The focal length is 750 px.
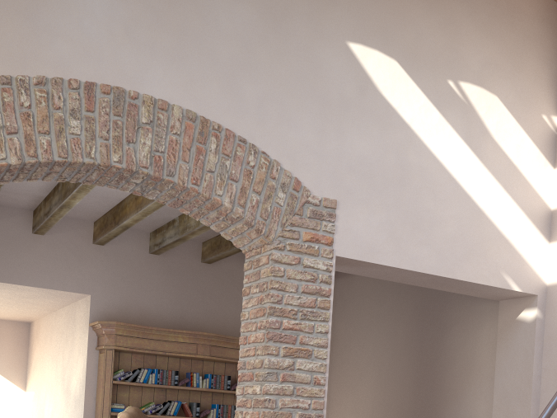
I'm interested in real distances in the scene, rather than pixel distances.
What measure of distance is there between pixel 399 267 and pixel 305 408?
1172 mm

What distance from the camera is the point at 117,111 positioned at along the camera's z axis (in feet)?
14.0

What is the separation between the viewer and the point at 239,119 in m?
4.64

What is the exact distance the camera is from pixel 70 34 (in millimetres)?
4262

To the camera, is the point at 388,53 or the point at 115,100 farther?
the point at 388,53

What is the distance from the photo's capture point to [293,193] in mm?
4709

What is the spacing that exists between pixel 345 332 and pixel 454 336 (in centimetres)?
170

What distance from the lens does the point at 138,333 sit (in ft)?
22.1

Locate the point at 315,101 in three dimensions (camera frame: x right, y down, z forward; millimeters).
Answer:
(224, -621, 4933)

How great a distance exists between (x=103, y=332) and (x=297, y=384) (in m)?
2.76

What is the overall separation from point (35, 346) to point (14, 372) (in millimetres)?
542

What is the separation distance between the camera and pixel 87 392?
21.9ft

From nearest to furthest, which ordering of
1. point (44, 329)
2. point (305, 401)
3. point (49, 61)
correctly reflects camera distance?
1. point (49, 61)
2. point (305, 401)
3. point (44, 329)

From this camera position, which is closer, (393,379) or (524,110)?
(524,110)

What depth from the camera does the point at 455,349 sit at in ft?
20.8

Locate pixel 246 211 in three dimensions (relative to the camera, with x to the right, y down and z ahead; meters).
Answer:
(-0.18, 0.02, 4.53)

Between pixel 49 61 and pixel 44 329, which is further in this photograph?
pixel 44 329

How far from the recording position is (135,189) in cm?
455

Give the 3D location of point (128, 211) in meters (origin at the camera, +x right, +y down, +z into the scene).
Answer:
(-1.19, 0.03, 6.15)

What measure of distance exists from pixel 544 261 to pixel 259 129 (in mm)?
2449

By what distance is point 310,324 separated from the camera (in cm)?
457

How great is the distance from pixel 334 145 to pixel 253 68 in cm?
67

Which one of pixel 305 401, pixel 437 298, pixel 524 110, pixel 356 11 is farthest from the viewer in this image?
pixel 437 298
